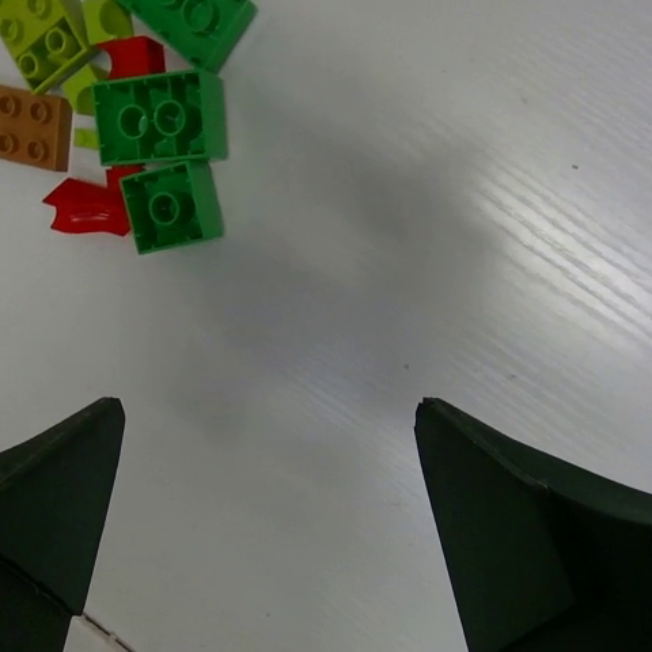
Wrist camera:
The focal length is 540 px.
hey, quick one: which side does the red lego at pixel column 136, row 55 need to scoot toward to be centred horizontally in the picture?
Answer: Right.
left or right: which way should the larger green brick at pixel column 166, row 116 move to be centred horizontally in the shot?
Answer: Right.
